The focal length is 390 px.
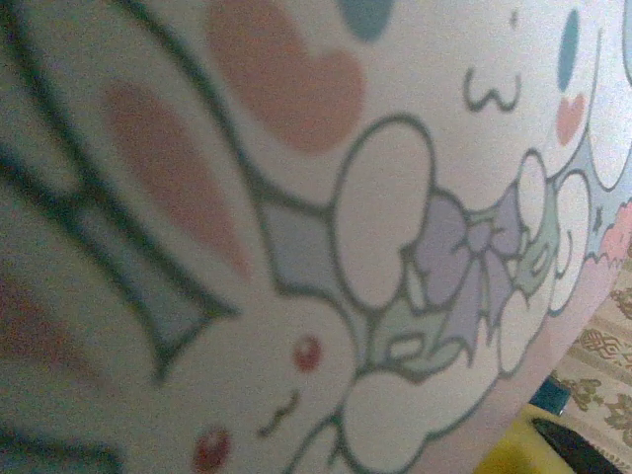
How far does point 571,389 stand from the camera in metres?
0.53
